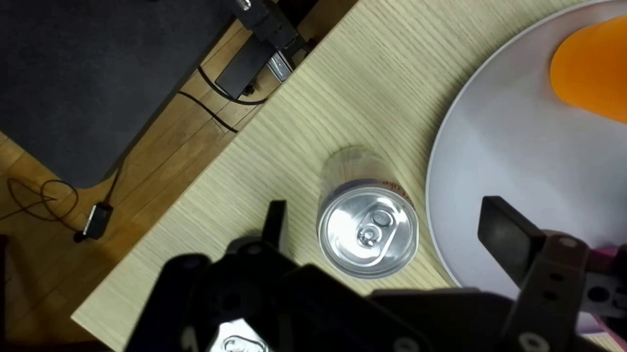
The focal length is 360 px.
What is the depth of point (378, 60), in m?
0.27
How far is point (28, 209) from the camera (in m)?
1.11
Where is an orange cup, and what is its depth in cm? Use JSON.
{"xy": [589, 64], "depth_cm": 21.5}
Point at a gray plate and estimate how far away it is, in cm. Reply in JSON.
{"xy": [525, 149], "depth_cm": 28.2}
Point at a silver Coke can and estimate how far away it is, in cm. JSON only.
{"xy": [366, 211], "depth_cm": 19.2}
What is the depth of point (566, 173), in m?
0.29
